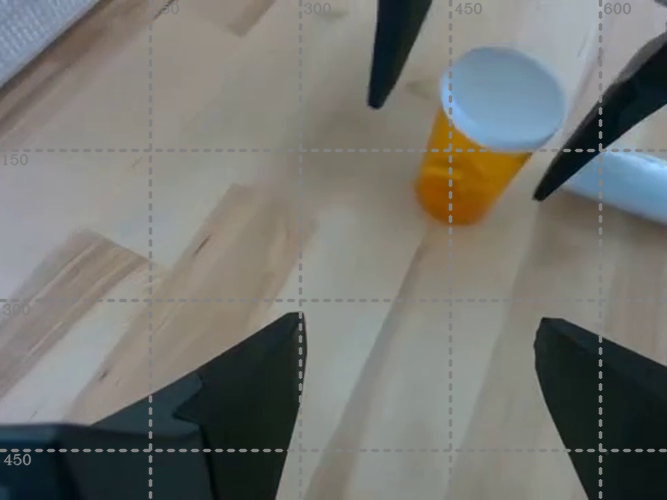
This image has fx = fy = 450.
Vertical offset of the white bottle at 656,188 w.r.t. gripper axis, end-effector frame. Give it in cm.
up: 1.3 centimeters
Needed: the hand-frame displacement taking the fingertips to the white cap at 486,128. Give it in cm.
right: 2.5 centimeters / up: 4.4 centimeters / forward: 5.8 centimeters
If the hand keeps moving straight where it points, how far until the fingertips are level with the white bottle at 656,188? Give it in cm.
11.1 centimeters
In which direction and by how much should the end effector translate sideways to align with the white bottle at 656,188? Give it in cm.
right: 11.9 centimeters
